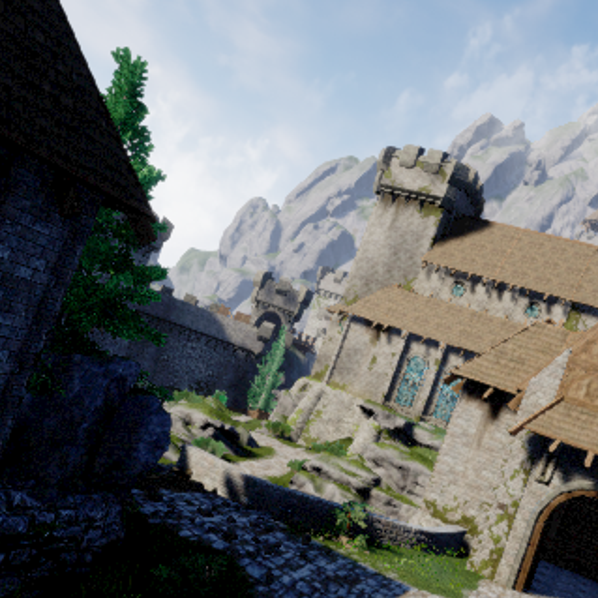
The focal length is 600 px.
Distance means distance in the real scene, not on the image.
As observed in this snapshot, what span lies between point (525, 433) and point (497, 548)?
3.67 meters

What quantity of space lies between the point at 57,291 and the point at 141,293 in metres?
3.02

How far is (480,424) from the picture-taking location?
21425mm

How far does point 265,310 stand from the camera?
2876 inches

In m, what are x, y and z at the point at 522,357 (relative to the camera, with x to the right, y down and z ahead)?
(8.59, 2.23, 21.75)

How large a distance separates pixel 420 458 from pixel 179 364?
44717mm

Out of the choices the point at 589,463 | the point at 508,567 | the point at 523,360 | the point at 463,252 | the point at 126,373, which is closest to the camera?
the point at 126,373

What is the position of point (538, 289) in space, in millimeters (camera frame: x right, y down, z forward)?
(17584, -686, 41568)

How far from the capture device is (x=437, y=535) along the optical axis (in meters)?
18.5

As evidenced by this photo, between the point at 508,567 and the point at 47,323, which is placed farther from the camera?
the point at 508,567

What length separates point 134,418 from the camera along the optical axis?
13114mm

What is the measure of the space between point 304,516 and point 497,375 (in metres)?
8.89

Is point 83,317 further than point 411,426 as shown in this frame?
No

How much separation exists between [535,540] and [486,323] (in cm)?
2585

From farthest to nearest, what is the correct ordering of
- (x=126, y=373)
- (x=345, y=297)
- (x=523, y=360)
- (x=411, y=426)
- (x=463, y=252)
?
(x=345, y=297), (x=463, y=252), (x=411, y=426), (x=523, y=360), (x=126, y=373)

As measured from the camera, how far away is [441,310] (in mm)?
43169

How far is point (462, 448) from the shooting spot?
2152cm

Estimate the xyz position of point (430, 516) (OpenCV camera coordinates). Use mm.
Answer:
(4955, 8202, 21419)

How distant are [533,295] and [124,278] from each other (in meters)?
35.4

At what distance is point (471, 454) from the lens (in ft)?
69.8

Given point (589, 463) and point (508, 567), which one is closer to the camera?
point (589, 463)

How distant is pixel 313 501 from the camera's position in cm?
1781

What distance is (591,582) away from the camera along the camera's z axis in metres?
21.1
